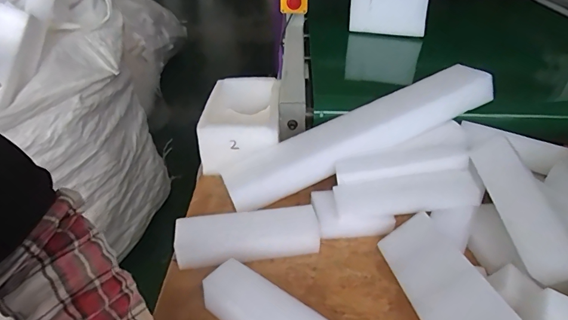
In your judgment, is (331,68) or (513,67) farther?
(513,67)

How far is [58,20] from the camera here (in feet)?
4.13

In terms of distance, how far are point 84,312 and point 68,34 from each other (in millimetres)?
1188

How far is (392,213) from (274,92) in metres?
0.36

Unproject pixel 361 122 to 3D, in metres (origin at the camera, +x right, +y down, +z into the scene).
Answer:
(0.137, -0.067, 0.713)

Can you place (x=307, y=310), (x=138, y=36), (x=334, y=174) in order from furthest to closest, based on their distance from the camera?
(x=138, y=36) → (x=334, y=174) → (x=307, y=310)

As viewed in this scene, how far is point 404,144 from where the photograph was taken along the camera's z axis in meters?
0.66

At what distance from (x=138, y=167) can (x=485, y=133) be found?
1.18m

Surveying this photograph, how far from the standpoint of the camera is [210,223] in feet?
1.90

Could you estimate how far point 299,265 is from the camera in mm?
575

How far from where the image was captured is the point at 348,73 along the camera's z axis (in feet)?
3.76

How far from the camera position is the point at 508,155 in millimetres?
588

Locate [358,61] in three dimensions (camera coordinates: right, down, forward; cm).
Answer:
(20.8, -27.5, 112.4)

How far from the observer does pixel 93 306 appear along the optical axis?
1.056ft

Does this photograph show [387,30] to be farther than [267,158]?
Yes

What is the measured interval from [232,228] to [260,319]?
0.534ft

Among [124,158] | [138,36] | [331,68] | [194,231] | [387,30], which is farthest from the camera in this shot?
[138,36]

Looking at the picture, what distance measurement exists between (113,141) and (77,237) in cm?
106.8

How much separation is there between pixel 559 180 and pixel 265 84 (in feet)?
1.76

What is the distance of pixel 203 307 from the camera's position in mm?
515

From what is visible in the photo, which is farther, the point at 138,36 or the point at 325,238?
the point at 138,36

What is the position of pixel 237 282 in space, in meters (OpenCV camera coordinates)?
(-0.055, 0.143, 0.481)

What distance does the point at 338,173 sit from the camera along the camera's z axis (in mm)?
649
